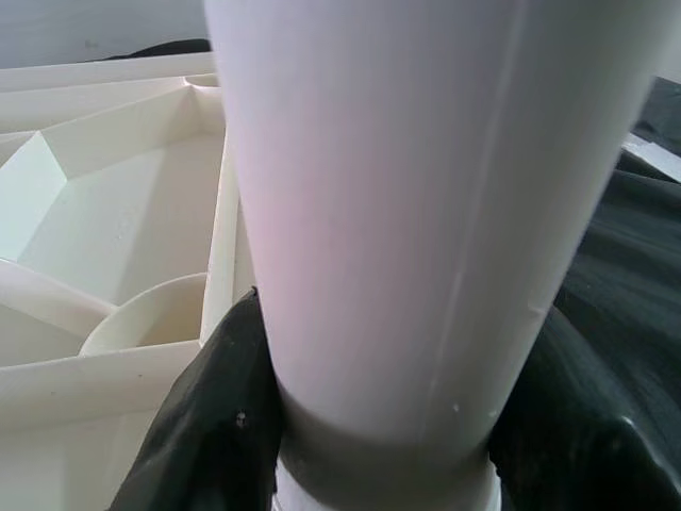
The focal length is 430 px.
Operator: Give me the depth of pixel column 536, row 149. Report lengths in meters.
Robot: 0.048 meters
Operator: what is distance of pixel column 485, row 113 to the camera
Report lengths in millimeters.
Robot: 45 millimeters
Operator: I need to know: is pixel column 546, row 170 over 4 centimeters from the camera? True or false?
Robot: true
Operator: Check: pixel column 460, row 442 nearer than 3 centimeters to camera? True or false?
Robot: false
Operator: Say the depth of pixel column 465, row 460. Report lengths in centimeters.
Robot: 6.5 centimeters
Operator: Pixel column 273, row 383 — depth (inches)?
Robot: 2.5 inches
